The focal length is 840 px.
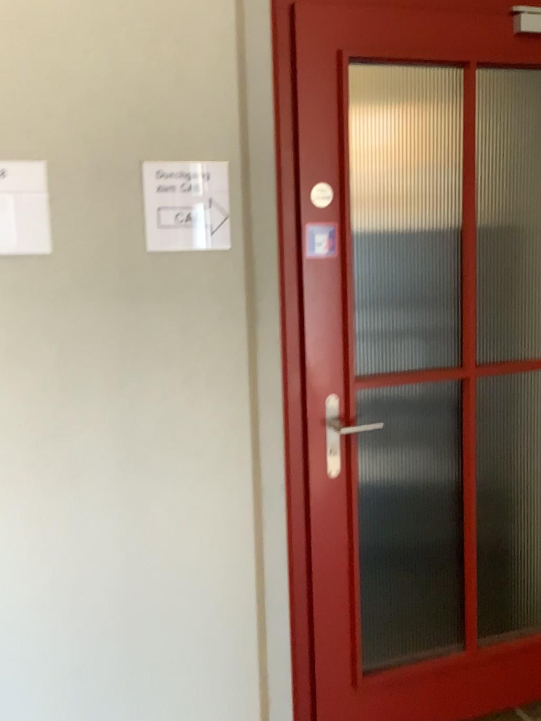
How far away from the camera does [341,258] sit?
2278mm

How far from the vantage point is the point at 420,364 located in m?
2.77

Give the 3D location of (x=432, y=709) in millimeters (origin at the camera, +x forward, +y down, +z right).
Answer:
(2589, 1070, 495)

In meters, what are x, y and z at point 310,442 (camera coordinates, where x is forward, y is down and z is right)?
(2.35, 0.23, 0.11)

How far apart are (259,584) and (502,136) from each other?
168 centimetres

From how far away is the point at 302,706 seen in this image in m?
2.47

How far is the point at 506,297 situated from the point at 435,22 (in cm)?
103

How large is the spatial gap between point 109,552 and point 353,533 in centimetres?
68

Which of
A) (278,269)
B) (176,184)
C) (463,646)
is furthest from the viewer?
(463,646)

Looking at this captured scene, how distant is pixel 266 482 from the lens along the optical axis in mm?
2264

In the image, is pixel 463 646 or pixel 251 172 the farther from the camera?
pixel 463 646

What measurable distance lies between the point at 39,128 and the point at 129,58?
0.89 feet

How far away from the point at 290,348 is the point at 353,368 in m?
0.38

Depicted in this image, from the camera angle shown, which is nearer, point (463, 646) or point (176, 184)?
point (176, 184)

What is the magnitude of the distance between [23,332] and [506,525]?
185 centimetres

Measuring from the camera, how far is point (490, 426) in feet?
9.60

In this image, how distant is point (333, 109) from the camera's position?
2217 millimetres

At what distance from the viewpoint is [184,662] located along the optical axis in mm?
2249

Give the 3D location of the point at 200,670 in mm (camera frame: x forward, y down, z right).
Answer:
(2269, 825, -186)

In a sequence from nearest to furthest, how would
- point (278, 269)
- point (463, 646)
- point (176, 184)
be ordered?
point (176, 184) < point (278, 269) < point (463, 646)

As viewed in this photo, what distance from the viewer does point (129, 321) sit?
2076mm

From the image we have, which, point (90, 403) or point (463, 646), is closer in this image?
point (90, 403)

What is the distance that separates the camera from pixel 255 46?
205 cm
